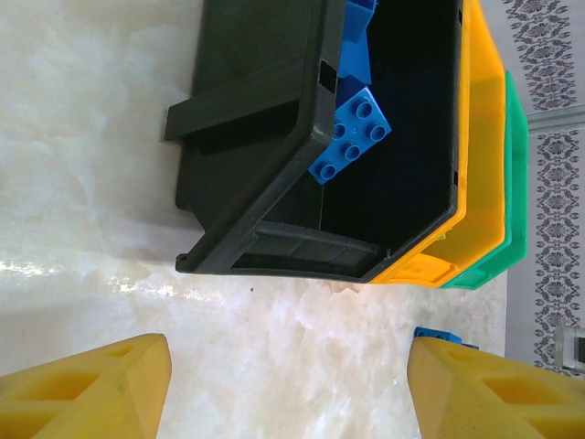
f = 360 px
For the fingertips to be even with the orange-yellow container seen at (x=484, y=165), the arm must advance 0.20 metres.
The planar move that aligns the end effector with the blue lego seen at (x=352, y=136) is 0.03 metres right and 0.03 metres up.
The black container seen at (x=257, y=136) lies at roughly 0.12 metres from the camera.
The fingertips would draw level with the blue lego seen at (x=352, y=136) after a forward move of 0.11 metres.
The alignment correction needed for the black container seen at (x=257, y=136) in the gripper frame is 0.01 metres left and 0.05 metres up.
